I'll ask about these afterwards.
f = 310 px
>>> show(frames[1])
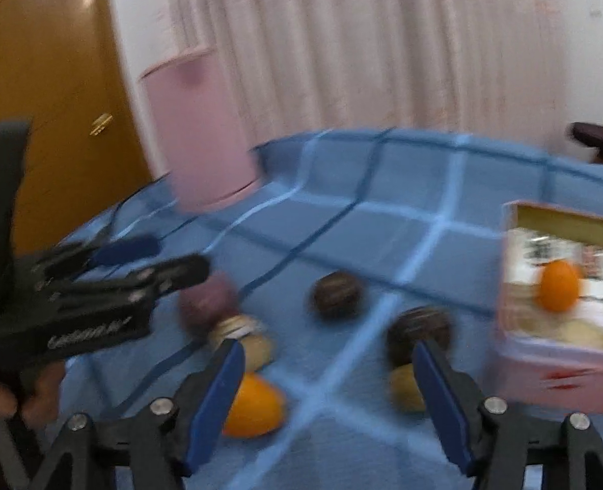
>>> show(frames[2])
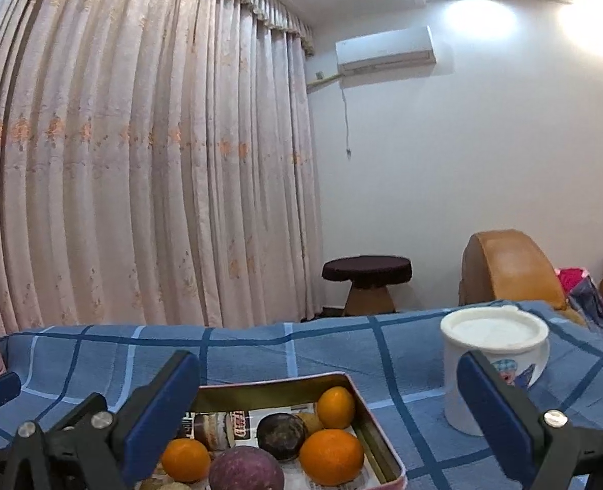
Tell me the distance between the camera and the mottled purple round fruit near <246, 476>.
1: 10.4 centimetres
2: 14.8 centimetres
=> 2: 14.8 centimetres
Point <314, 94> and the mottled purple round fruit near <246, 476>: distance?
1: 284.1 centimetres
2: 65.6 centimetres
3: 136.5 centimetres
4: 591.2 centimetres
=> 1: 284.1 centimetres
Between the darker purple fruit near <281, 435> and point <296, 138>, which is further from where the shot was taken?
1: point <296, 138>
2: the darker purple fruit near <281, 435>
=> 1: point <296, 138>
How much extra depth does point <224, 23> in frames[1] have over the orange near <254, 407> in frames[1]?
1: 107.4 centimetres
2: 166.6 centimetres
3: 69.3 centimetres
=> 3: 69.3 centimetres
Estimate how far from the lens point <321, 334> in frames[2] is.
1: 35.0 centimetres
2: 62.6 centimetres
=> 1: 35.0 centimetres
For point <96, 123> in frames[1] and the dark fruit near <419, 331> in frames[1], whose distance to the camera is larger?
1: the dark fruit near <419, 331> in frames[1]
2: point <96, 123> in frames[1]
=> 2: point <96, 123> in frames[1]
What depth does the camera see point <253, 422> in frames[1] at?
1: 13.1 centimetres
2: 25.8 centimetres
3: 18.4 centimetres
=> 1: 13.1 centimetres
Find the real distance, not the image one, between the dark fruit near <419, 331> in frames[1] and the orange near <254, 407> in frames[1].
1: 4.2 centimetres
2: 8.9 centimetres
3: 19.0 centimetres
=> 2: 8.9 centimetres
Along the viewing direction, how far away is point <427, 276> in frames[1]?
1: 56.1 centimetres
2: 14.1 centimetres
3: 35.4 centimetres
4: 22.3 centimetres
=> 4: 22.3 centimetres
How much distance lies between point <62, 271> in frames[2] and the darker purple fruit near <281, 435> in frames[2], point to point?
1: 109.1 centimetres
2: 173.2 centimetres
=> 1: 109.1 centimetres
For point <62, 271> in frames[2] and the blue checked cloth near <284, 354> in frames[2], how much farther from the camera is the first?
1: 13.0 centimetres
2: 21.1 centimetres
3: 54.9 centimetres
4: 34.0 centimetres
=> 3: 54.9 centimetres
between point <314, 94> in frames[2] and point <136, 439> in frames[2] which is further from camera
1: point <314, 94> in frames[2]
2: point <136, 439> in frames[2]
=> 1: point <314, 94> in frames[2]
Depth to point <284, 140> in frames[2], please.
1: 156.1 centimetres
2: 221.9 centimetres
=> 2: 221.9 centimetres
